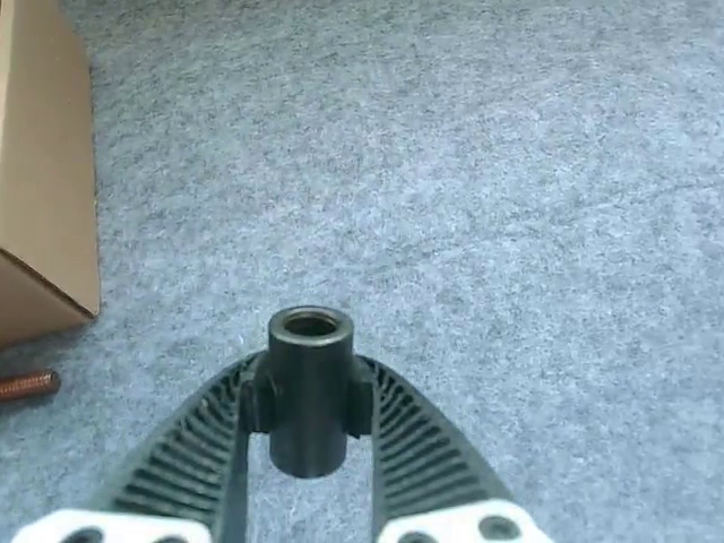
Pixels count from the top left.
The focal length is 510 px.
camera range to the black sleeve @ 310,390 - 10.9 centimetres
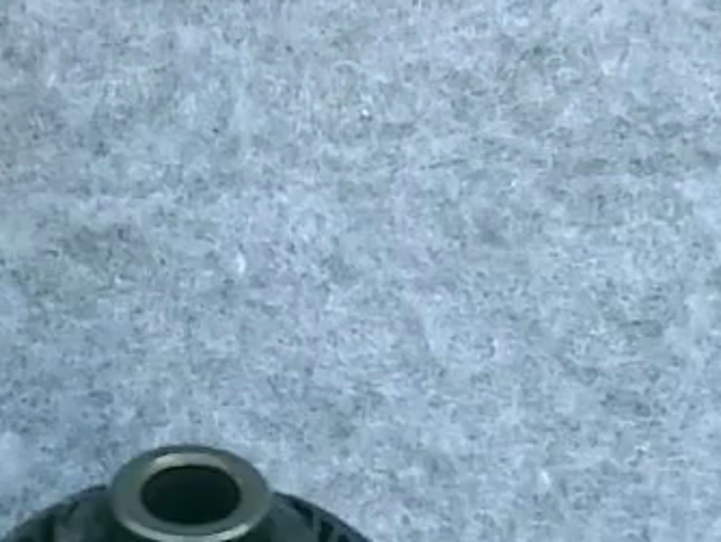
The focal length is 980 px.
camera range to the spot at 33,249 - 16.5 centimetres
